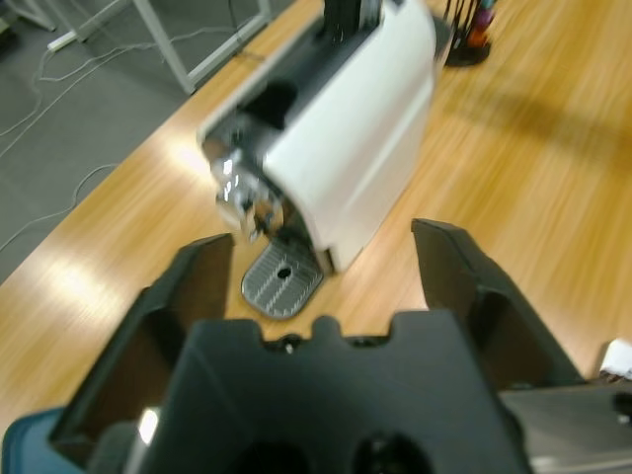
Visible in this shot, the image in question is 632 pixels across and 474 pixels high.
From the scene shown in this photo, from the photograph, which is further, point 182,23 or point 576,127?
point 182,23

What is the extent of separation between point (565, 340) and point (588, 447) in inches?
13.52

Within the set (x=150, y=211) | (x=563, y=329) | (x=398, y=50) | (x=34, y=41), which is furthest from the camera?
(x=34, y=41)

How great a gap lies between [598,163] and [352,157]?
0.385 metres

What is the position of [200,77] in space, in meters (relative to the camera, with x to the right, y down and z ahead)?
(-0.690, -1.014, 1.660)

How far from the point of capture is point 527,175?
1.259 feet

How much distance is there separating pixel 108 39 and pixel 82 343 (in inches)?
105.67

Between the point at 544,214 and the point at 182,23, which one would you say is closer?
the point at 544,214

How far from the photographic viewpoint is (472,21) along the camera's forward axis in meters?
0.438

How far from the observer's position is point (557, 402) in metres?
0.047

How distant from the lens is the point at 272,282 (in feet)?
1.127

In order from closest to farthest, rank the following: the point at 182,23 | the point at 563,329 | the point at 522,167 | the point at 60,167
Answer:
the point at 563,329 < the point at 522,167 < the point at 60,167 < the point at 182,23

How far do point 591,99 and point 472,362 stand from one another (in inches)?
22.94

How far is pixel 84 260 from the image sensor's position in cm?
42.2

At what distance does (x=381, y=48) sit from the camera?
0.205m

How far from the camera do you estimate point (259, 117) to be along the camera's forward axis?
18.3 centimetres

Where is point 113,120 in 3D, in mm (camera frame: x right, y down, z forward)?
(-1238, -799, 1719)

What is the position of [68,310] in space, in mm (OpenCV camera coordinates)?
(-344, 74, 393)

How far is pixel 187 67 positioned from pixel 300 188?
2.111 meters

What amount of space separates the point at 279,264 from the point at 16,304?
0.397 meters

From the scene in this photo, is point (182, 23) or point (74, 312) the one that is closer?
point (74, 312)

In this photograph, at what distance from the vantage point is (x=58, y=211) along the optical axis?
150.0 cm

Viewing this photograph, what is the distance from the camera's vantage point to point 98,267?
0.414 m
